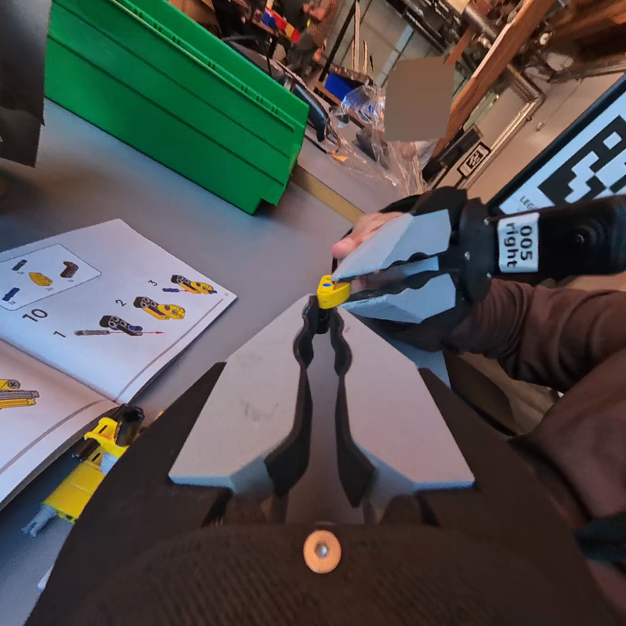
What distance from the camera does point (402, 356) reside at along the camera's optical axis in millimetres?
97

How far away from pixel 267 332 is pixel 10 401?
0.298 feet

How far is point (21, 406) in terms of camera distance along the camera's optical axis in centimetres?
11.1

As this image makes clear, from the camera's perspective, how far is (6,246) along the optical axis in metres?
0.182

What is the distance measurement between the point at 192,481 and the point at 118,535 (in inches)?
0.55

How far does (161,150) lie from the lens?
1.085ft

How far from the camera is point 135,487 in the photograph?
62 mm

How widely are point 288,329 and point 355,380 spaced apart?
0.034 meters

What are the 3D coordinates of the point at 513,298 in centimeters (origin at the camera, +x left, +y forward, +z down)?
(-25.1, 37.9, -1.5)

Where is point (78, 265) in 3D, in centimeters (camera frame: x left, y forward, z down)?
(13.9, 19.4, -2.6)

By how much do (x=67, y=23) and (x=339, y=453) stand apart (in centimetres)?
39.2

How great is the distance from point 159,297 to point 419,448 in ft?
0.626

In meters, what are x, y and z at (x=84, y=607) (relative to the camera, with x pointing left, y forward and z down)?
(0.032, 0.043, 0.042)

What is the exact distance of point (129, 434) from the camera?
10.6cm

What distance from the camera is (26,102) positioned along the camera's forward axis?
0.188 metres

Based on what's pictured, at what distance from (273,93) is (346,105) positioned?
1.086ft

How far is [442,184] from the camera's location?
4.524m

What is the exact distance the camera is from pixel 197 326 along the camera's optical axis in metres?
0.206
